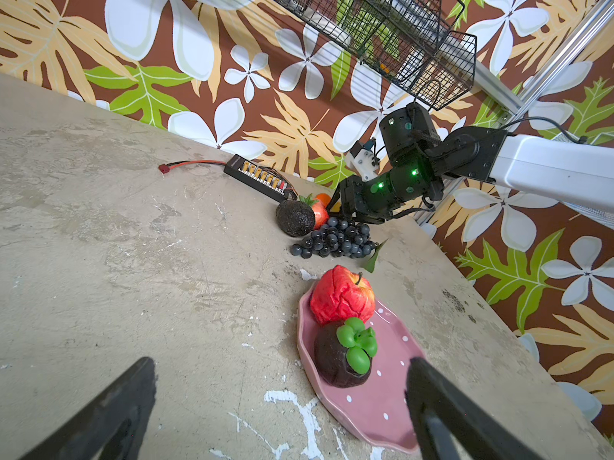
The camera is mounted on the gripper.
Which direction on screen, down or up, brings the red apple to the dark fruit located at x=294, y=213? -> up
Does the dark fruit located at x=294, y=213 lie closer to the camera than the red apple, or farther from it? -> farther
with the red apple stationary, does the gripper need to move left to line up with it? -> No
